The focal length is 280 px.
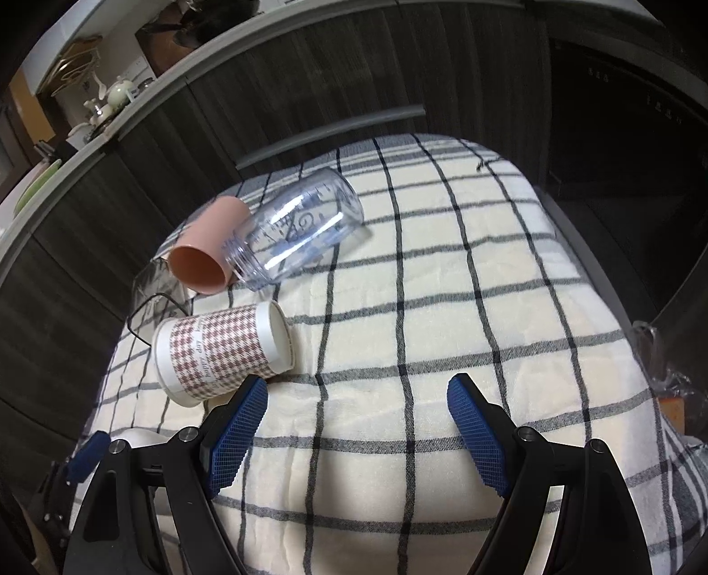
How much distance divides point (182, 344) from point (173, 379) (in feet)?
0.085

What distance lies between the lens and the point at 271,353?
165mm

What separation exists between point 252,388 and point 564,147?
3.090ft

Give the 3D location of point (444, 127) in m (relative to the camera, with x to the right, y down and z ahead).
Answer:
(0.262, -0.473, 0.681)

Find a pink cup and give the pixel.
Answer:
(205, 256)

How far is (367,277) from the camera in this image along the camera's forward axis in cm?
23.3

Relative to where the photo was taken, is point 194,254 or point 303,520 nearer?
point 303,520

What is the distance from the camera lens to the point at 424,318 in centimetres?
19.3

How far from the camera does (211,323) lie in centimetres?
16.9

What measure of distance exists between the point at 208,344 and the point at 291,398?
0.228 feet

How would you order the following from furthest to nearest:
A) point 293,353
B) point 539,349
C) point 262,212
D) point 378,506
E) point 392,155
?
point 392,155 → point 262,212 → point 293,353 → point 539,349 → point 378,506

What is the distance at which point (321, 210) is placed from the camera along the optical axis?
22.3 centimetres

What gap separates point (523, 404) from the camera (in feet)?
0.438

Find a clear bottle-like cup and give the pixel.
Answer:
(299,234)

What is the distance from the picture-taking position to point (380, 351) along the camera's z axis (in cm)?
18.7

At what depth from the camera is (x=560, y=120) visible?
0.525m

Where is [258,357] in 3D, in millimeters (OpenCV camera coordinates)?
(-61, 44, 164)

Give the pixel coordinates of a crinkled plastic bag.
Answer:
(695, 402)

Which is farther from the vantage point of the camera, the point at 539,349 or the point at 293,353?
the point at 293,353

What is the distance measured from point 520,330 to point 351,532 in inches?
6.71

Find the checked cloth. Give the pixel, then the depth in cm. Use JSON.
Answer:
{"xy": [443, 310], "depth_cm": 19.2}
